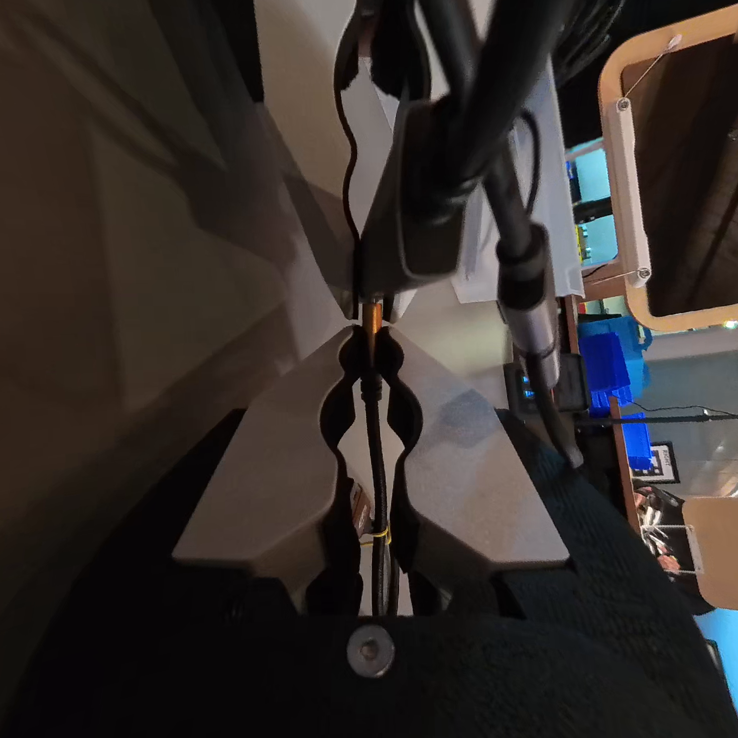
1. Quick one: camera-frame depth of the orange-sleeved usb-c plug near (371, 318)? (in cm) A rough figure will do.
13 centimetres.
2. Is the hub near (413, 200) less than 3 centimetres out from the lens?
No.
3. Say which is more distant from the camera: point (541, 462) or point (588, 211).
Point (588, 211).
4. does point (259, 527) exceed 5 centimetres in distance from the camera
Yes.
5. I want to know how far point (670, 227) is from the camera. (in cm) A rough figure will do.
48 centimetres.
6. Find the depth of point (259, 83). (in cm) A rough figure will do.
10 centimetres.
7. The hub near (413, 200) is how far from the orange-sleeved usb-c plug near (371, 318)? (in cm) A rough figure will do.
6 centimetres.
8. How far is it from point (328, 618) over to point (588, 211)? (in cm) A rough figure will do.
72 centimetres.
